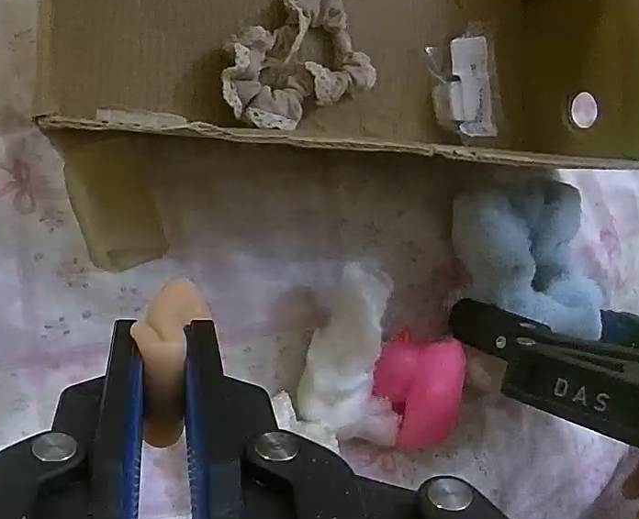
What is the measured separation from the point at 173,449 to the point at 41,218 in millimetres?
97

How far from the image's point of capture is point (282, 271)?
22.9 cm

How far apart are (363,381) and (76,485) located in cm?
14.7

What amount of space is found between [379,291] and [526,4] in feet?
0.721

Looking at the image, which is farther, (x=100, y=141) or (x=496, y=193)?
(x=496, y=193)

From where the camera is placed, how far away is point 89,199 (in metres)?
0.186

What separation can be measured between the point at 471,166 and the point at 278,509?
9.03 inches

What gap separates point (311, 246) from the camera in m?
0.236

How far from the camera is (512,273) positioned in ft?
0.752

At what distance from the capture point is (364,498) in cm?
8.4

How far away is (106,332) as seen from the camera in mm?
193

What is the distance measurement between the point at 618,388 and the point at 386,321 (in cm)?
11.5

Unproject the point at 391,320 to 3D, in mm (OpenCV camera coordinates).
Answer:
(33, 27, 250)

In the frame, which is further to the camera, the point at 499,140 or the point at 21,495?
the point at 499,140

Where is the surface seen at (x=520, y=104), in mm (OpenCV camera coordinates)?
(125, -87, 318)

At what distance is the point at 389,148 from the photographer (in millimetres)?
169

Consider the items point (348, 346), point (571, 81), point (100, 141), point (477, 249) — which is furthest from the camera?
point (571, 81)

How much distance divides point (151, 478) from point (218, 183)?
0.116m

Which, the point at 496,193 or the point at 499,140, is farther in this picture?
the point at 499,140

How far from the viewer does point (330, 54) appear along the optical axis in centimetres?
25.6

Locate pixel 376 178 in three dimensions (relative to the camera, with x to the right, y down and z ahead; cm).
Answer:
(2.7, -3.6, 25.4)

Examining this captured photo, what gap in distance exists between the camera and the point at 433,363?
0.721 ft

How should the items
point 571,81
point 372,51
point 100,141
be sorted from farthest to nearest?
point 571,81 > point 372,51 > point 100,141
